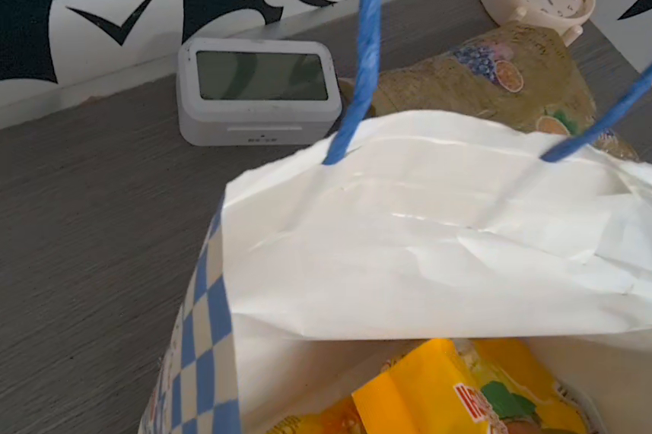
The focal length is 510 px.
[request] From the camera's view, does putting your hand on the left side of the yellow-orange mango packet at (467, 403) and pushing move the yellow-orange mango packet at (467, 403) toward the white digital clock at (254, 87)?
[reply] no
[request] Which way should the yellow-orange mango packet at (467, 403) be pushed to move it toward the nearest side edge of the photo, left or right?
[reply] right
